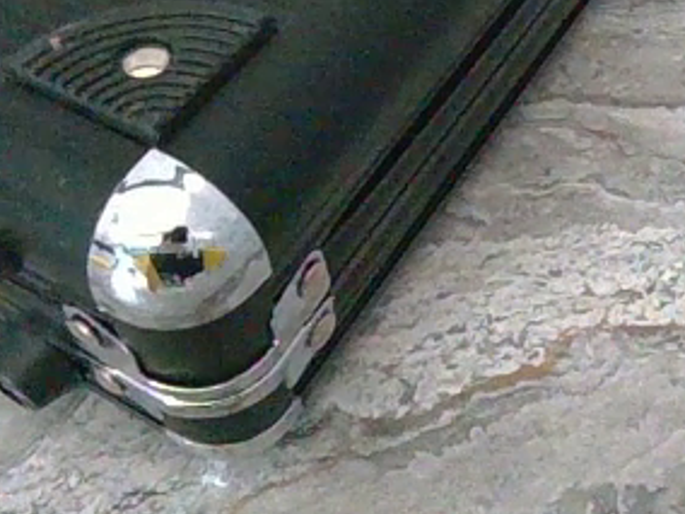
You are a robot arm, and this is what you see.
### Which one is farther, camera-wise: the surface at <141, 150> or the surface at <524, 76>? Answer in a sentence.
Of the surface at <141, 150> and the surface at <524, 76>, the camera is farther from the surface at <524, 76>.

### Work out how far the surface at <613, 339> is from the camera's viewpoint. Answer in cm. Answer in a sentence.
Looking through the camera, the surface at <613, 339> is about 16.8 centimetres away.

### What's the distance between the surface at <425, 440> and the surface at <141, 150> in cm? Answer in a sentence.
A string stretched from the surface at <425, 440> to the surface at <141, 150> would measure 7.3 centimetres.

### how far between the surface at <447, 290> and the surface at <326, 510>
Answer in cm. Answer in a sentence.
A straight line from the surface at <447, 290> to the surface at <326, 510> would be 4.6 centimetres long.

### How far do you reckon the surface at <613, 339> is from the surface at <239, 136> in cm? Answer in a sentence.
The Euclidean distance from the surface at <613, 339> to the surface at <239, 136> measures 8.5 centimetres.

